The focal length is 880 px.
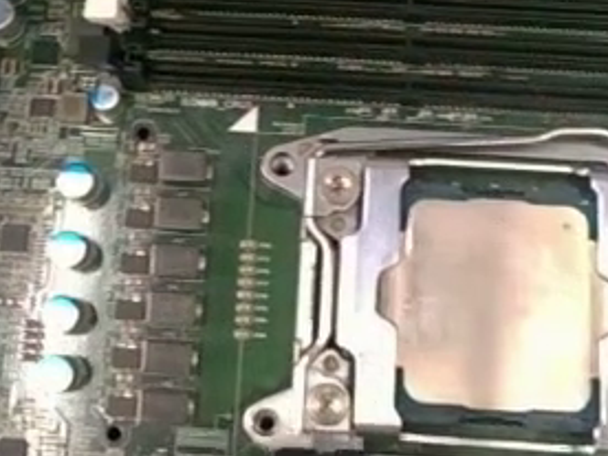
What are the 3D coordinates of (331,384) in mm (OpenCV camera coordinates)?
(6, 32, 186)

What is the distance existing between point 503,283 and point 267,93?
6.6cm

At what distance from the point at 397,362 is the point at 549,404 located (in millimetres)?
32

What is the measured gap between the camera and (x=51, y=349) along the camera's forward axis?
0.190 m

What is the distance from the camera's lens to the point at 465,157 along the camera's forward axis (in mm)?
195

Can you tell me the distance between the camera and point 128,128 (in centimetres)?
19.8

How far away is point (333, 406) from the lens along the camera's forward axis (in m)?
0.185

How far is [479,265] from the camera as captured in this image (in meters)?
0.187

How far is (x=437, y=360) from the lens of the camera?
185 mm

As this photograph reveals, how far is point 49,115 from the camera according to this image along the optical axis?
0.647 ft

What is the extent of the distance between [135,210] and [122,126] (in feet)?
0.065

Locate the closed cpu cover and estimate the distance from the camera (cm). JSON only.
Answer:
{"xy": [362, 287], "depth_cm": 18.8}

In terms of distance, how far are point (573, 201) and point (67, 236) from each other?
110 millimetres

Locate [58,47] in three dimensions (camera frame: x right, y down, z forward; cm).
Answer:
(-5.7, -4.2, 20.0)

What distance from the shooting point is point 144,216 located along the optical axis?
7.63 inches
